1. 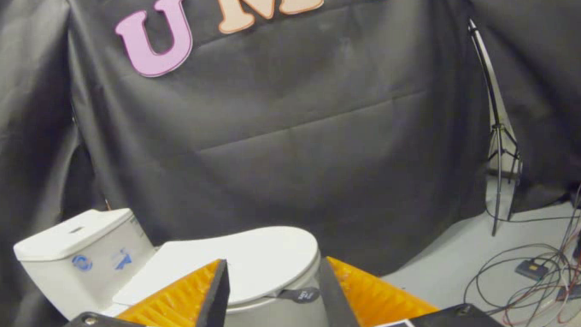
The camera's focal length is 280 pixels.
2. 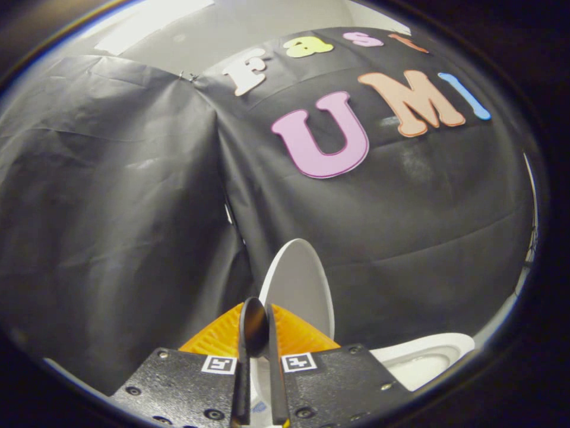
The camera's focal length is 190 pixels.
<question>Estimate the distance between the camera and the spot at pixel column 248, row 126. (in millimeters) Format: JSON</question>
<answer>{"answer_mm": 712}</answer>
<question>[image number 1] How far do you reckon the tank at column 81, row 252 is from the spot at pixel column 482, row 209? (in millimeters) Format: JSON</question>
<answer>{"answer_mm": 1456}</answer>
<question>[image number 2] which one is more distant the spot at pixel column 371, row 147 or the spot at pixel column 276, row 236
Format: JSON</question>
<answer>{"answer": "spot at pixel column 276, row 236"}</answer>
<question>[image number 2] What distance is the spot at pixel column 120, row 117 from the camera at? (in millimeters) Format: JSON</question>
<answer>{"answer_mm": 376}</answer>
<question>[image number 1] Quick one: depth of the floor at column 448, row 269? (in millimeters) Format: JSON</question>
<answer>{"answer_mm": 846}</answer>
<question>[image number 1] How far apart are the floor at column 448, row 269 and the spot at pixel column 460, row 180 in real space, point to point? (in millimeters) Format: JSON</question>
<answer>{"answer_mm": 406}</answer>
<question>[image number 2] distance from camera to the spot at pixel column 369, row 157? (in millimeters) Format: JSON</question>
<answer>{"answer_mm": 515}</answer>
